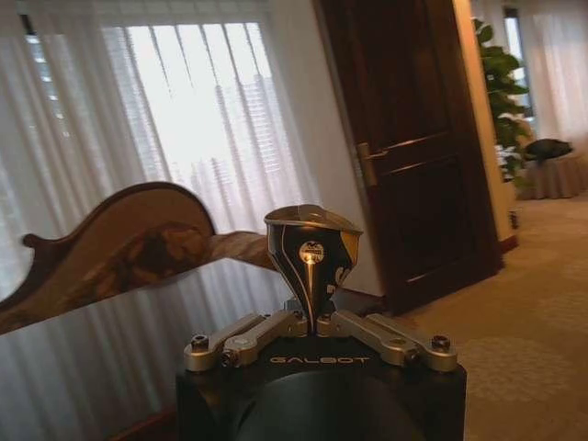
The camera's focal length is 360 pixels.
Prompt: I need to know if pixel (333, 120) is closer than 3 feet to the camera. Return a boolean.
Response: False

Prompt: I need to know if pixel (180, 129) is closer than 3.8 feet to the camera. Return a boolean.
Response: False

Prompt: I need to know if pixel (280, 96) is closer than 6 feet to the camera. Return a boolean.
Response: False

Prompt: I need to know if pixel (140, 121) is closer than 9.9 feet to the camera. Return a boolean.
Response: True

Prompt: I need to know if pixel (367, 155) is closer than 13 feet to the camera. Return a boolean.
Response: True

Prompt: I need to know if pixel (552, 405) is closer than 2 feet to the camera. Return a boolean.
Response: False

